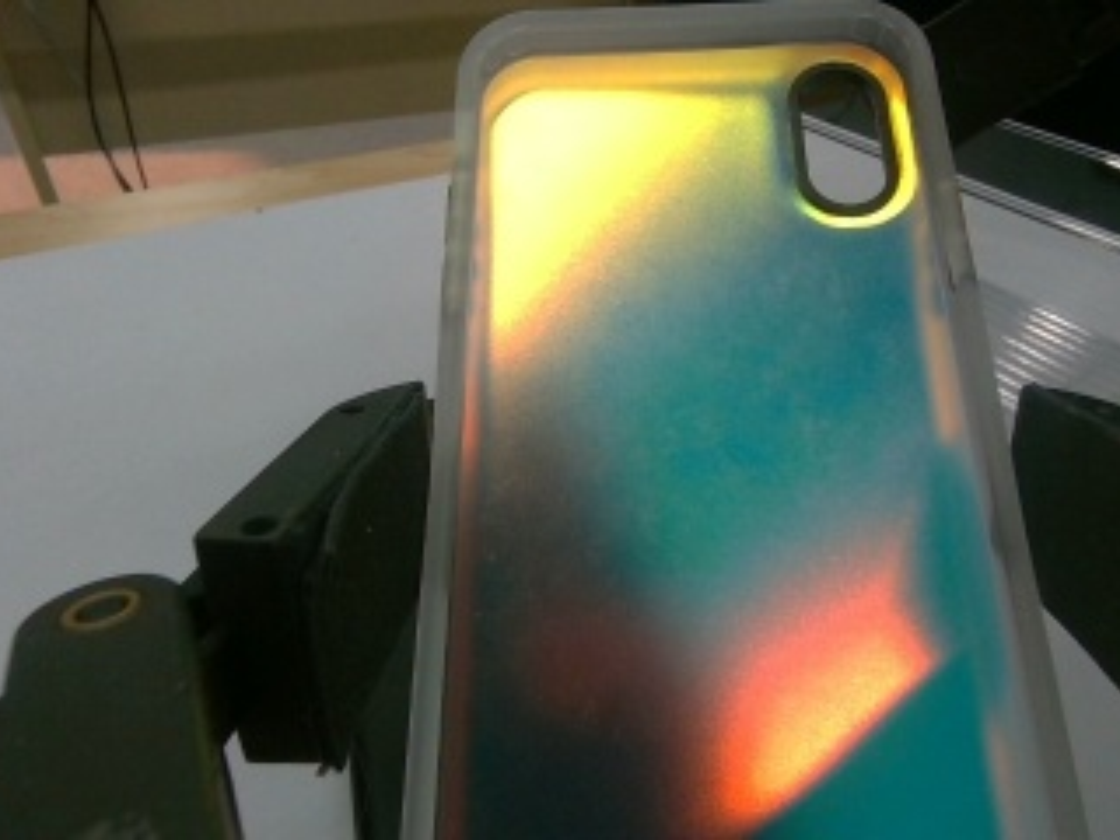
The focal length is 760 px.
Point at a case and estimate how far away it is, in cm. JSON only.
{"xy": [736, 656], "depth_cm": 8.2}
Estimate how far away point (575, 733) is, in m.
0.08
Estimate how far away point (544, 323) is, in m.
0.09
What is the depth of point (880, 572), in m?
0.08
